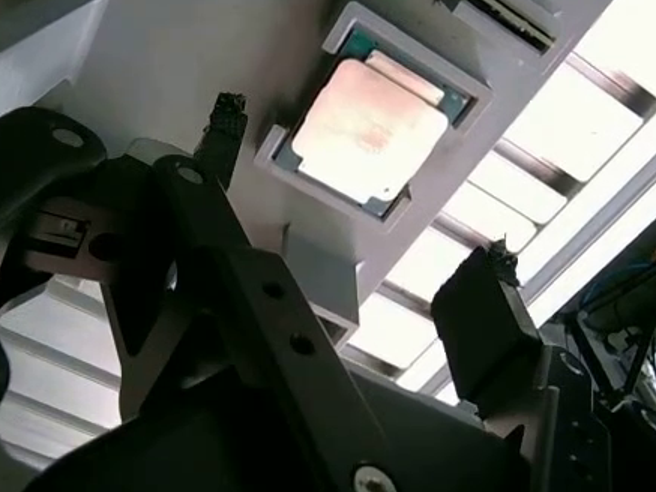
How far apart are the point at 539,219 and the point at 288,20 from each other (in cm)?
13.0

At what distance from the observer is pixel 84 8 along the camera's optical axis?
0.183 meters

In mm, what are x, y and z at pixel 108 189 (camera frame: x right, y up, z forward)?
(-37, 10, 100)

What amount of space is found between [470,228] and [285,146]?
0.295 feet

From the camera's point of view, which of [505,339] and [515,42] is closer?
[505,339]

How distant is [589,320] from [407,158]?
1.301 metres

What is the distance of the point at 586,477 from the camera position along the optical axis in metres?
0.083

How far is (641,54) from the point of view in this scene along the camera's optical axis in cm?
21.1

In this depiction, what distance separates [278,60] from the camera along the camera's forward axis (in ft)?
0.667

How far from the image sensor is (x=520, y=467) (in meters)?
0.086

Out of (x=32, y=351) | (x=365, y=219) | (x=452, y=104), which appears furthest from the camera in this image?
(x=32, y=351)

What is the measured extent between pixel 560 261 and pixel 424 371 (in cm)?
8.3

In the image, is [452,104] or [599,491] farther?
[452,104]

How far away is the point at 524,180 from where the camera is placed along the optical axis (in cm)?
23.7

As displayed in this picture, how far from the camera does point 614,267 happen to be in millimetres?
1315

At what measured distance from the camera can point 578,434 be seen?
93 mm

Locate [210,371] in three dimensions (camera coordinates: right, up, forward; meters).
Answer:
(-0.018, -0.020, 0.093)

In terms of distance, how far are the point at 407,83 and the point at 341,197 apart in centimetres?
4.8

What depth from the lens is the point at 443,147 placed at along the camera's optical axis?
22.1 cm

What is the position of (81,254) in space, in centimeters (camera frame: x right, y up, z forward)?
(-4.1, -0.1, 9.8)

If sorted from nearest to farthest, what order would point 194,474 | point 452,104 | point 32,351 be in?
point 194,474, point 452,104, point 32,351

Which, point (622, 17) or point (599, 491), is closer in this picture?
point (599, 491)

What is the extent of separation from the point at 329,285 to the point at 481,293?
0.305 feet
